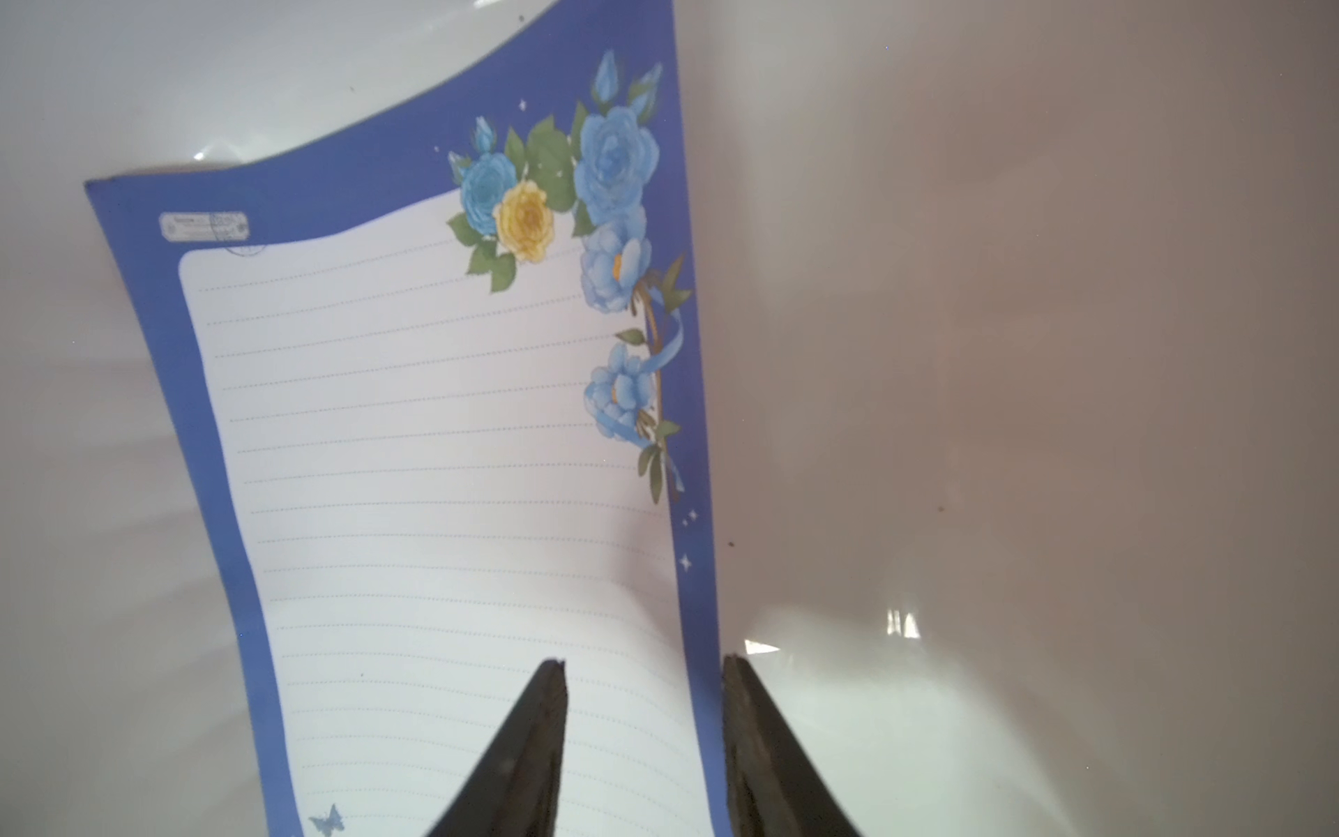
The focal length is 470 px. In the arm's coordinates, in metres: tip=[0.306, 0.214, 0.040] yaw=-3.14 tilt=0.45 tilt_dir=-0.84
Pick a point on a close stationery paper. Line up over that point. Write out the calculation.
Close stationery paper: at (415, 298)
Spot straight below the gripper: (684, 609)
Offset right in the image ≈ -0.071 m
Offset up in the image ≈ 0.075 m
Image right, in the arm's axes = (cos(yaw), sin(yaw)) = (cos(-3.14), sin(-3.14)) = (-1.000, -0.002)
Image up, in the arm's axes = (-sin(yaw), cos(yaw)) = (0.002, -1.000)
Move = offset right × image right + offset up × image up = -0.071 × (-1.000, -0.002) + 0.075 × (0.002, -1.000) = (0.071, -0.075) m
Target = tip + move = (0.306, 0.214) + (0.071, -0.075) = (0.377, 0.139) m
Length of the move = √(0.071² + (-0.075)²) = 0.103 m
Lined up before the move (within 0.02 m)? 0.103 ≥ 0.02, so no
